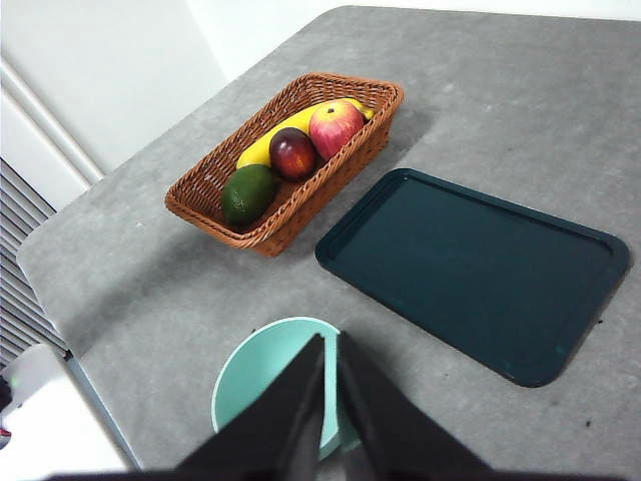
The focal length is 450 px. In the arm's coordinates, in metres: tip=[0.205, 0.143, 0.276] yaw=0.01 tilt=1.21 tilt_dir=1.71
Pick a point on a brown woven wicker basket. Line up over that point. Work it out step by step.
Brown woven wicker basket: pixel (341, 175)
Where the gripper would land: below the image
Gap right in the image: about -0.054 m
Gap up in the image: about 0.376 m
Image right, in the arm's axes = (cos(yaw), sin(yaw)) = (cos(0.01), sin(0.01)) = (1.000, 0.010)
Image up, in the arm's axes = (-sin(yaw), cos(yaw)) = (-0.010, 1.000)
Move = gap right * image right + gap up * image up = -0.054 * (1.000, 0.010) + 0.376 * (-0.010, 1.000) = (-0.058, 0.375) m
Goal = tip + move = (0.205, 0.143) + (-0.058, 0.375) = (0.147, 0.518) m
Distance to move = sqrt((-0.058)^2 + 0.375^2) = 0.379 m
Lined up before the move (within 0.02 m)? 0.379 >= 0.02, so no
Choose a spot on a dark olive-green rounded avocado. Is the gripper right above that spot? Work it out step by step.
Dark olive-green rounded avocado: pixel (247, 193)
Where the gripper would land: below the image
Gap right in the image: about -0.163 m
Gap up in the image: about 0.357 m
Image right, in the arm's axes = (cos(yaw), sin(yaw)) = (cos(0.01), sin(0.01)) = (1.000, 0.010)
Image up, in the arm's axes = (-sin(yaw), cos(yaw)) = (-0.010, 1.000)
Move = gap right * image right + gap up * image up = -0.163 * (1.000, 0.010) + 0.357 * (-0.010, 1.000) = (-0.167, 0.355) m
Goal = tip + move = (0.205, 0.143) + (-0.167, 0.355) = (0.038, 0.498) m
Distance to move = sqrt((-0.167)^2 + 0.355^2) = 0.392 m
Lined up (within 0.02 m)? 0.392 >= 0.02, so no
